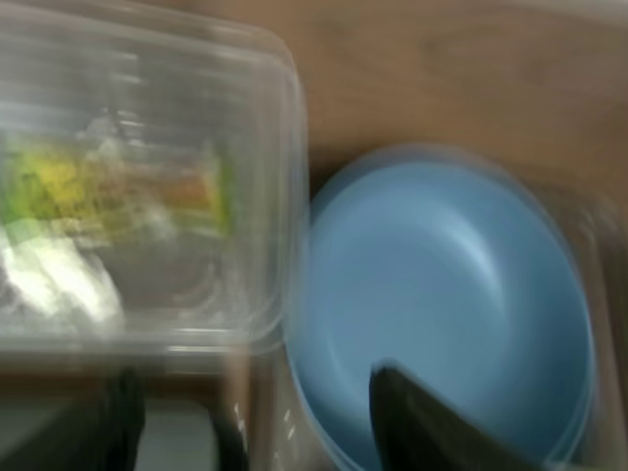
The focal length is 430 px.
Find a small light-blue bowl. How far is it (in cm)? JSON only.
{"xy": [446, 295], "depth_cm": 30.1}
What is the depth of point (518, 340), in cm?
29.0
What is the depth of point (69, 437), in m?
0.062
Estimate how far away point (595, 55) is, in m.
0.399
